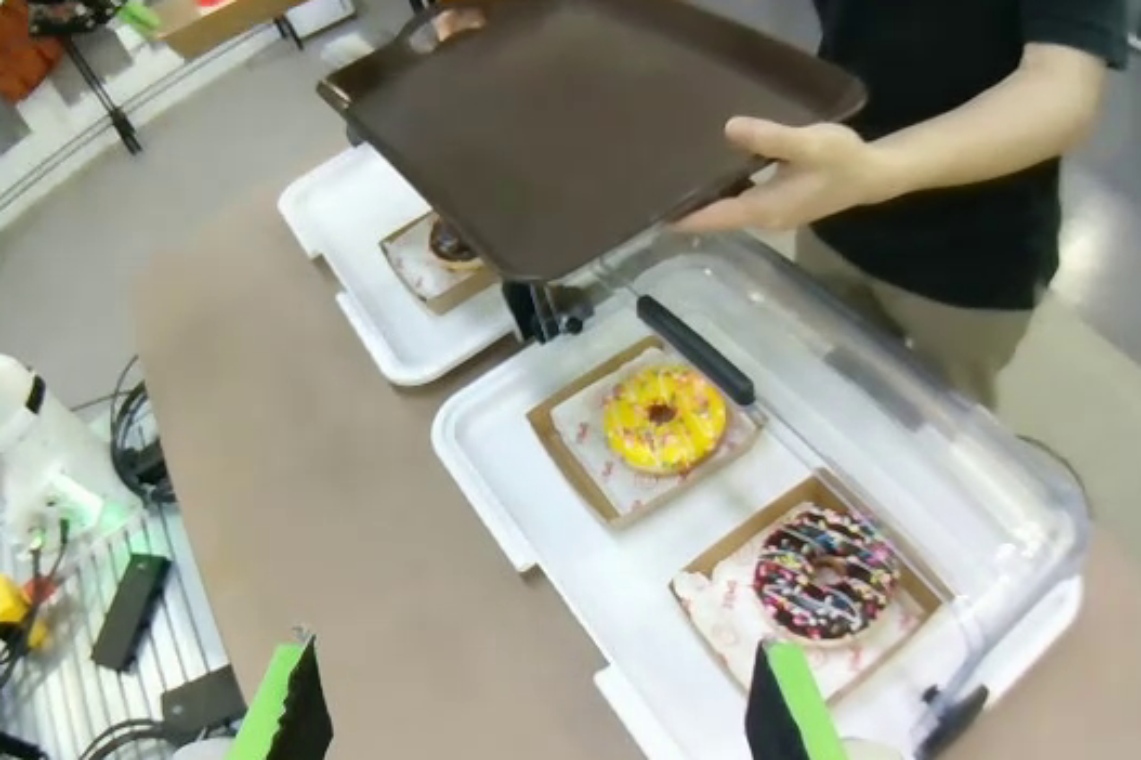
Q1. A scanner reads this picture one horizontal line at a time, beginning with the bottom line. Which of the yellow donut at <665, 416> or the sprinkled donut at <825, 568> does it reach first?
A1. the sprinkled donut

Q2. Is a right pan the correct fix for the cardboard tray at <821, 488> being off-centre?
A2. yes

